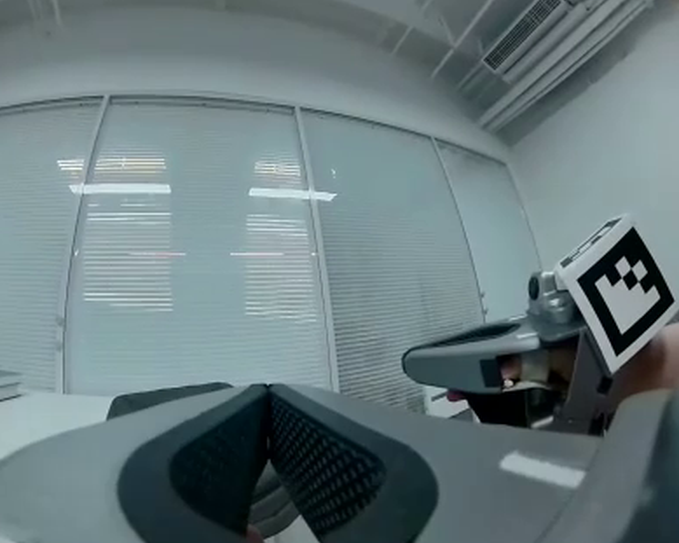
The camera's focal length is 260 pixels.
> From this vantage point, how far off is the surface at <356, 269>? [m] A rough figure will do.
About 1.3 meters.
> What distance is the surface at <447, 224> from the camera at? [m] A rough figure will do.
About 1.8 meters.
> How far is the surface at <461, 168> from me, looking through this camera? [m] A rough figure will do.
About 2.1 meters.
> Can you tell me whether the surface at <194, 23> or the surface at <149, 252> is closer to the camera?
The surface at <149, 252>.
> Checking: how far is the surface at <140, 74> from my camera right now? [m] A rough figure will do.
About 1.0 meters.
> Using depth, how far is the surface at <461, 168> from the surface at <194, 23>? [m] A rough figure will do.
About 2.3 meters.
> quick q: the surface at <398, 362> under 2.1 meters from the cam? (yes/no)
Yes.
